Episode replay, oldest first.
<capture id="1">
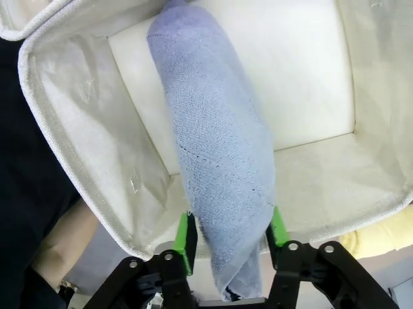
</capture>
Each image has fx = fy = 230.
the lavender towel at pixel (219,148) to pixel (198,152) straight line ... 1 cm
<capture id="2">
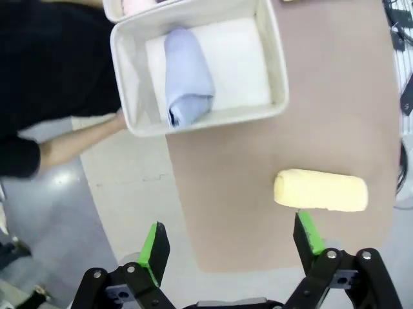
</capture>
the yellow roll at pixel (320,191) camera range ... 46 cm
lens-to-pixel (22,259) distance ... 167 cm
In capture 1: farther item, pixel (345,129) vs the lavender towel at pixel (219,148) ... pixel (345,129)
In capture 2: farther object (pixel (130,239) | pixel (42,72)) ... pixel (130,239)
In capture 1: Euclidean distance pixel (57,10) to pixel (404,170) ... 28 cm
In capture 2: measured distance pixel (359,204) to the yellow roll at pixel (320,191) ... 12 cm
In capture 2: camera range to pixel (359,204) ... 46 cm
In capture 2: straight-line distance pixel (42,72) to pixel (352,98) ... 70 cm
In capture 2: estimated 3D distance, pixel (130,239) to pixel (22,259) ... 137 cm
